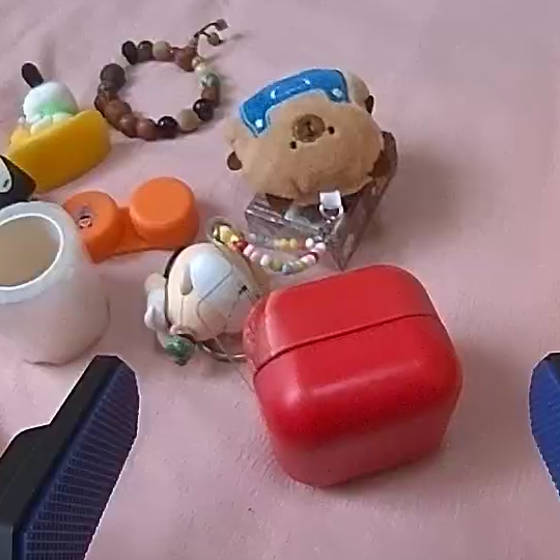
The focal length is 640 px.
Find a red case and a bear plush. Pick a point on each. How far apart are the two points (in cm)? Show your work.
Red case: at (353, 358), depth ≈ 15.4 cm
Bear plush: at (307, 138), depth ≈ 21.8 cm
Difference in the image plane ≈ 6.1 cm
Depth difference = 21.8 - 15.4 = 6.4 cm
Total distance = √(difference in the image plane² + depth difference²) = √(6.1² + 6.4²) = 8.8 cm
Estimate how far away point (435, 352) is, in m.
0.16
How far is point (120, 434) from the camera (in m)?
0.10
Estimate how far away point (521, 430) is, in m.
0.18
